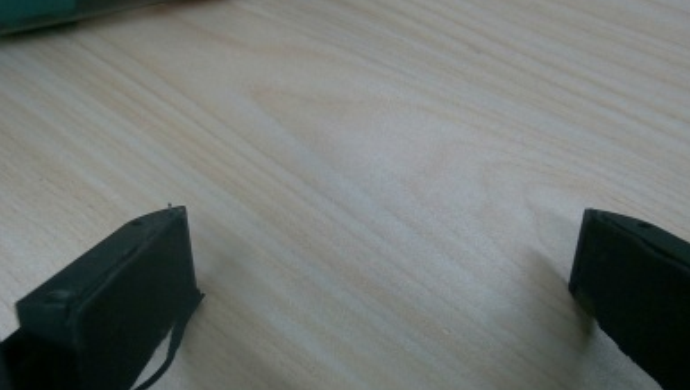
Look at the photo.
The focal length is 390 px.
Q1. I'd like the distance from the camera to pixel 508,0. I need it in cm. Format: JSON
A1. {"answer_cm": 14.6}

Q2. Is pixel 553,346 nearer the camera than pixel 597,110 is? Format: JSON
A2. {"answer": true}

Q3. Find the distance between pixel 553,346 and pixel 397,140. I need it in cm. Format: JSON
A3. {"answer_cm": 6.7}

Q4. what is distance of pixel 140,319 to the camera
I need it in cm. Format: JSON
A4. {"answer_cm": 6.5}

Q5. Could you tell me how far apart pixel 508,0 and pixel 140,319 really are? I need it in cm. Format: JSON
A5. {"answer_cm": 15.7}

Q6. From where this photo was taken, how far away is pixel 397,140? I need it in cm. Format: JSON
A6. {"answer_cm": 11.7}

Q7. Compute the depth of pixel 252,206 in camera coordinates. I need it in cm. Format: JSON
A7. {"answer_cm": 10.8}

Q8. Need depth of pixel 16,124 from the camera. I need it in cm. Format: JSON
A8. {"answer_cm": 12.1}

